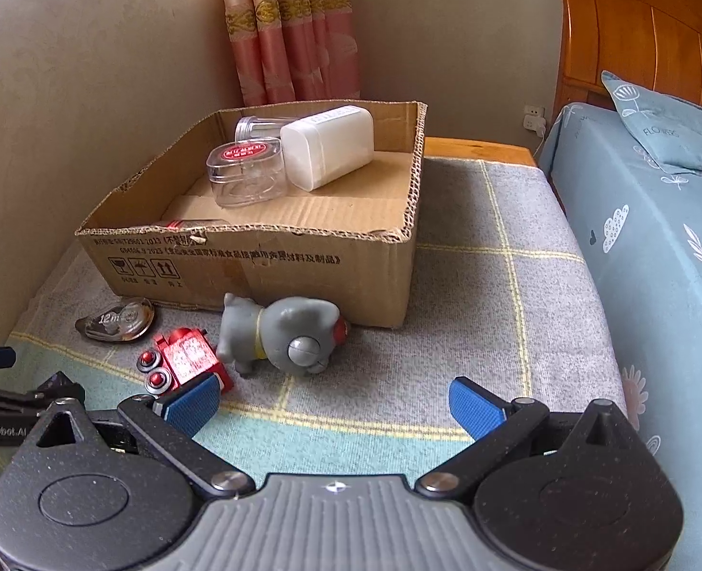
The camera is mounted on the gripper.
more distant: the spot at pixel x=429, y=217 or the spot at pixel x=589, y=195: The spot at pixel x=589, y=195
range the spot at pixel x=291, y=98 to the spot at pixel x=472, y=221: 56.1 cm
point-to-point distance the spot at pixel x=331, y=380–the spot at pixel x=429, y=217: 17.8 cm
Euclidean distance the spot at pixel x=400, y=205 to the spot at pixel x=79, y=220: 40.8 cm
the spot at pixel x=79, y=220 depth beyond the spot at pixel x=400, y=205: 7.4 cm
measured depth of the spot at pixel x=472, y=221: 30.7 cm
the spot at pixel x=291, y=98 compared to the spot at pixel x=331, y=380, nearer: The spot at pixel x=331, y=380
